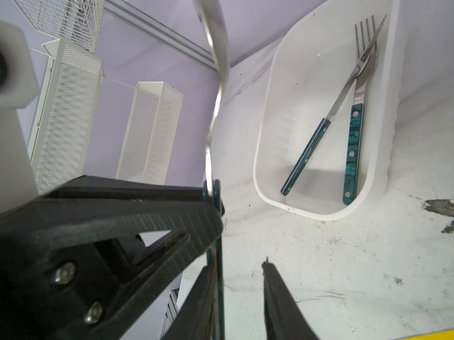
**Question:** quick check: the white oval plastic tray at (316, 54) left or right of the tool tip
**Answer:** Right

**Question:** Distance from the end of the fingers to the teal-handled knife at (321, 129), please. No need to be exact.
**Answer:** 22cm

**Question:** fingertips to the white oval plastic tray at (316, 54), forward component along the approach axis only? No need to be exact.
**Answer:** 28cm

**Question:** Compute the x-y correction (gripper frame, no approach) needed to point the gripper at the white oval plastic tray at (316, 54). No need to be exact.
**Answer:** 13cm right; 10cm up

